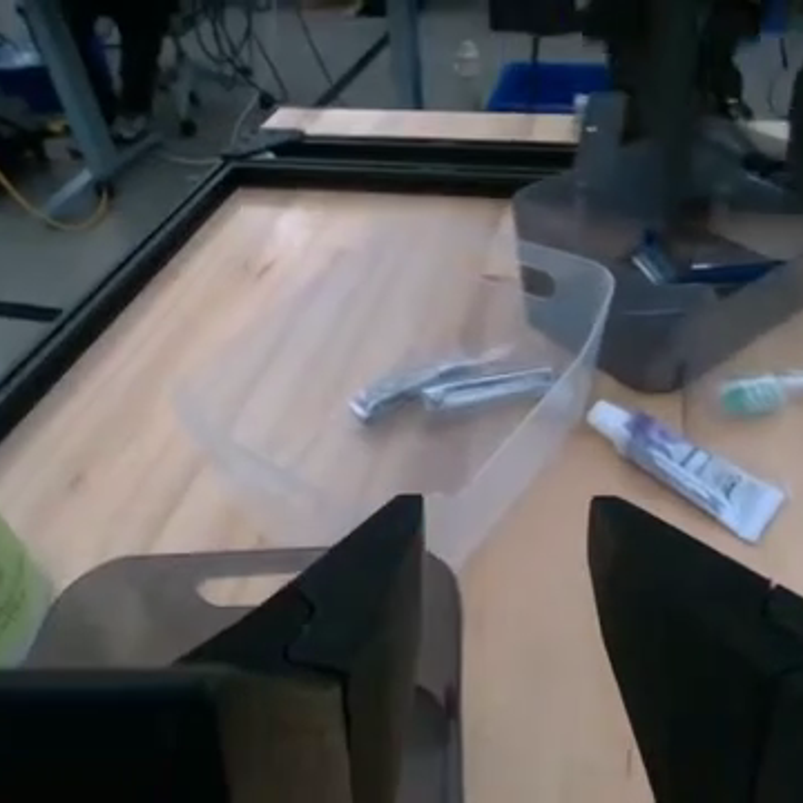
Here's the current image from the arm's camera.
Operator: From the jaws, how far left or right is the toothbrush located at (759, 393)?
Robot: 0.164 metres to the right
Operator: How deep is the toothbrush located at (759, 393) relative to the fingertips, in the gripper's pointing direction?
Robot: roughly 0.286 metres
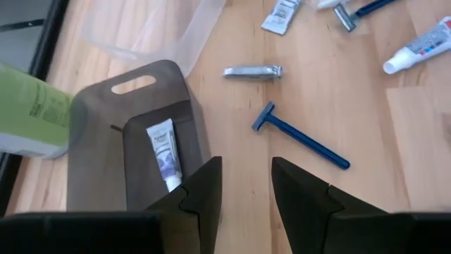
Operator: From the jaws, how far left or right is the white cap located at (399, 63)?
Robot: 0.184 metres to the right
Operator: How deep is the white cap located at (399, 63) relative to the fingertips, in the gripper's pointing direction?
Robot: roughly 0.169 metres
